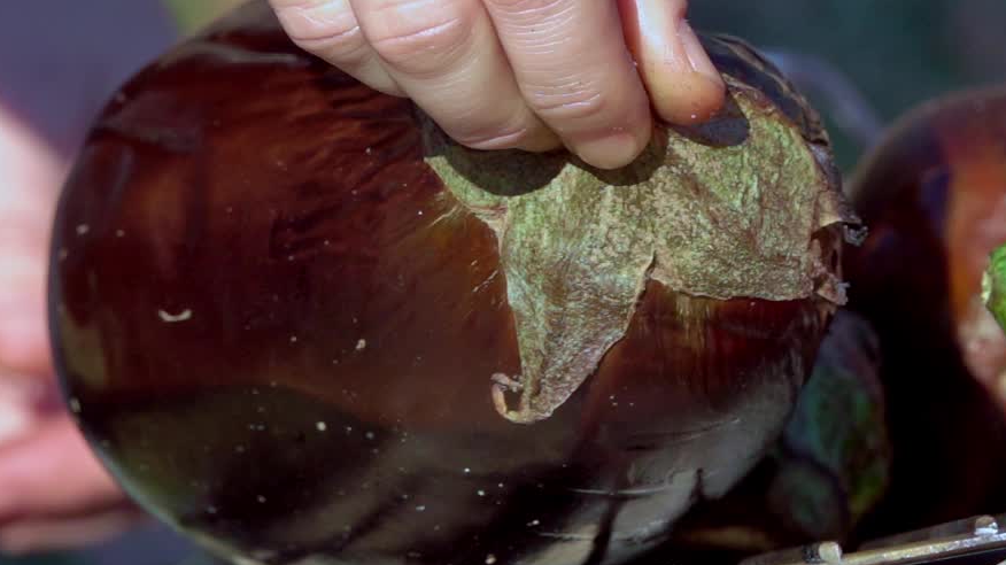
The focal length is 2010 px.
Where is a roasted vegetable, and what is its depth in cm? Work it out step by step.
Location: (428, 323)
Endpoints: (52, 310), (822, 329)
Size in the image = √((822 - 52)² + (329 - 310)²) = 770 px
True size ≈ 12.6 cm
Distance from the camera = focal length · true size / size in the image = 2010 · 12.6 / 770 = 32.9 cm
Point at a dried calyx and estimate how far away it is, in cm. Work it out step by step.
Location: (652, 229)
Endpoints: (505, 278), (832, 167)
Size in the image = √((832 - 505)² + (278 - 167)²) = 345 px
True size ≈ 5.5 cm
Distance from the camera = focal length · true size / size in the image = 2010 · 5.5 / 345 = 32.0 cm
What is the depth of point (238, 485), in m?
0.343
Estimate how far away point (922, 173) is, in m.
0.402
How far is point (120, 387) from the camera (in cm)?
35.2
